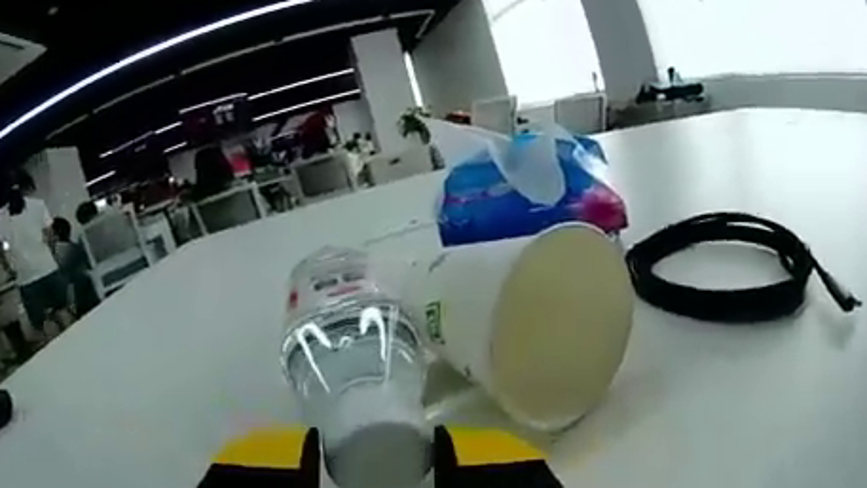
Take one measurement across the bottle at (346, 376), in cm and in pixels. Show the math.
Real span ≈ 4.6 cm
Opposite edges: (299, 398), (420, 343)
Span in the image = √((420 - 299)² + (398 - 343)²) = 133 px
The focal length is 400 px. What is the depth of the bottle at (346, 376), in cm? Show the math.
Distance from the camera = focal length × real span / span in the image = 400 × 4.6 / 133 = 13.8 cm
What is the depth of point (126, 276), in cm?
256.0
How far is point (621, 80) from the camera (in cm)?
269.8
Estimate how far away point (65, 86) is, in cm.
335.2
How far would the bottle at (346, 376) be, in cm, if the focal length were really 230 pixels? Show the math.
Distance from the camera = focal length × real span / span in the image = 230 × 4.6 / 133 = 8.0 cm
